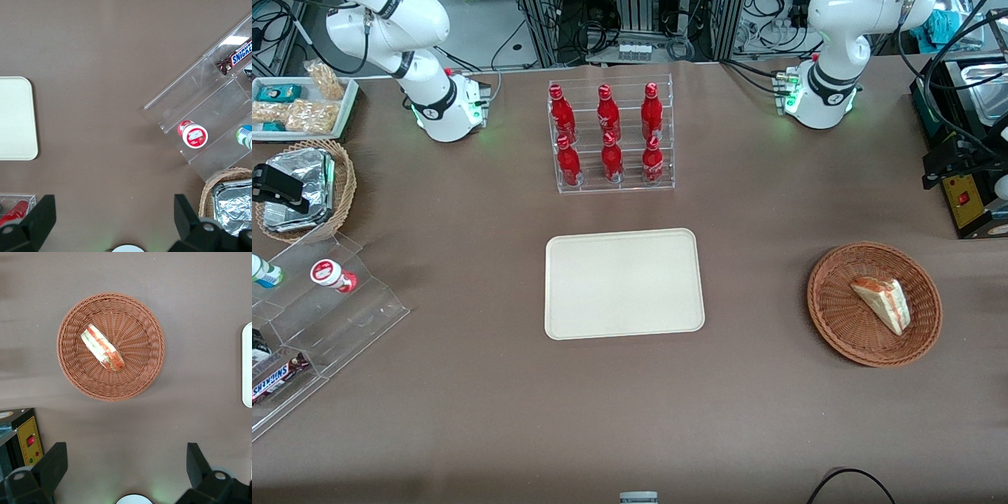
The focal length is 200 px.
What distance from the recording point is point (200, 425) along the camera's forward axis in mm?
647

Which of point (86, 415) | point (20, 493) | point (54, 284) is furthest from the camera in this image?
point (86, 415)

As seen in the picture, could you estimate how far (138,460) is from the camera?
0.689 meters

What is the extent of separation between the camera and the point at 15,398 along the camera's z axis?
67.3 cm

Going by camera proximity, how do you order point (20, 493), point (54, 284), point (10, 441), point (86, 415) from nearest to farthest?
point (20, 493) < point (10, 441) < point (54, 284) < point (86, 415)

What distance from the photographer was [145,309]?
0.535 m

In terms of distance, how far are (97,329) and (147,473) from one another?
0.506 metres

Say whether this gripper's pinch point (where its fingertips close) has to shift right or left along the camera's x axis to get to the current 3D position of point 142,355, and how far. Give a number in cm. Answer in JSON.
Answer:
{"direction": "right", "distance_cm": 4.7}

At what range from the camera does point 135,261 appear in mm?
562

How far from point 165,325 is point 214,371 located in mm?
209

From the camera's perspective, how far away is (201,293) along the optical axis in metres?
0.564

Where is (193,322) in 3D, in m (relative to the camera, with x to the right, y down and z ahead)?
(0.197, -0.162, 0.582)

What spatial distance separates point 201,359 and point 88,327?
1.130ft

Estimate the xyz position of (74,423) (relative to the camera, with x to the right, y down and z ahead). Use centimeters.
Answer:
(-16.5, 14.6, 67.6)

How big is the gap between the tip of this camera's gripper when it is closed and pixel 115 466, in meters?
0.594

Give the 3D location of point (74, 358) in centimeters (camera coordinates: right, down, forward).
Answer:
(-14.8, -5.7, 61.1)

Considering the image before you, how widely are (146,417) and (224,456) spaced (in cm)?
30.5

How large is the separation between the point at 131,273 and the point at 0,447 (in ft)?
1.905

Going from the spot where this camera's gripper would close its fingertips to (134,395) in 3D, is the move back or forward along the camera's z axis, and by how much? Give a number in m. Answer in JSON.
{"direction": "forward", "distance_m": 0.418}

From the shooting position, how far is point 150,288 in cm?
57.2

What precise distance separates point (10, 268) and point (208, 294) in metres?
0.556

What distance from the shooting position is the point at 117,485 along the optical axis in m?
0.716

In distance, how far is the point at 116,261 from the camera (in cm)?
56.6

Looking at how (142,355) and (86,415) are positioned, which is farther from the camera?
(86,415)

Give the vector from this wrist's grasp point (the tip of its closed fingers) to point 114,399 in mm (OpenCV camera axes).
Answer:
(-35, 6, 424)

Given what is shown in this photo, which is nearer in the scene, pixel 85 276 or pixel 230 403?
pixel 85 276

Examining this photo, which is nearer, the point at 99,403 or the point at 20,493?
the point at 20,493
